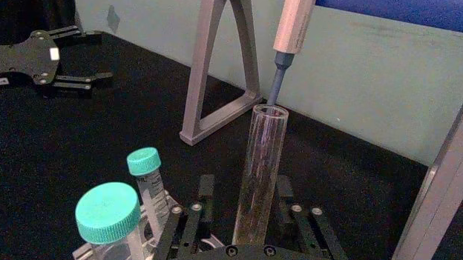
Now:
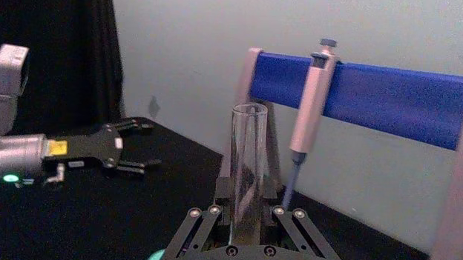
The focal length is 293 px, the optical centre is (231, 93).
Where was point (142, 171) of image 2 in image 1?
[87, 87]
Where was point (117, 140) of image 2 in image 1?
[52, 50]
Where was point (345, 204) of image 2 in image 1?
[329, 113]
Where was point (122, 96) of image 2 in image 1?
[76, 8]
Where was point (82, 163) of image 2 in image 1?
[6, 80]
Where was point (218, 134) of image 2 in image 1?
[188, 45]
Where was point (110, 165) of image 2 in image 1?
[43, 81]
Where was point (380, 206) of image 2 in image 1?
[368, 114]
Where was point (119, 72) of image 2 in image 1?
out of view
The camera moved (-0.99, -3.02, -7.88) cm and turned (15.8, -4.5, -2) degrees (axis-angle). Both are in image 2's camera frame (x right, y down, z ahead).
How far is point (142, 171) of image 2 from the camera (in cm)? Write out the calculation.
Match in image 1: (87, 87)
Lens distortion: small
Corrected for the turn = (87, 87) rotated by (-15.8, 4.5, 2) degrees = (110, 164)
Shift in x = 110 − 142 = -32 px
Pixels from centre = 110 − 231 = -121 px
Depth = (focal length × move right − pixels from centre × move ahead) / shift = (293 × (-0.99) − (-121) × (-7.88)) / (-32) = (-290.07 − 953.48) / (-32) = -1243.55 / (-32) = 38.9 cm
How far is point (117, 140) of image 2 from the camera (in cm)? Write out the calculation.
Match in image 1: (52, 50)
Lens distortion: small
Corrected for the turn = (52, 50) rotated by (-15.8, 4.5, 2) degrees = (83, 126)
Shift in x = 83 − 117 = -34 px
Pixels from centre = 83 − 231 = -148 px
Depth = (focal length × move right − pixels from centre × move ahead) / shift = (293 × (-0.99) − (-148) × (-7.88)) / (-34) = (-290.07 − 1166.24) / (-34) = -1456.31 / (-34) = 42.8 cm
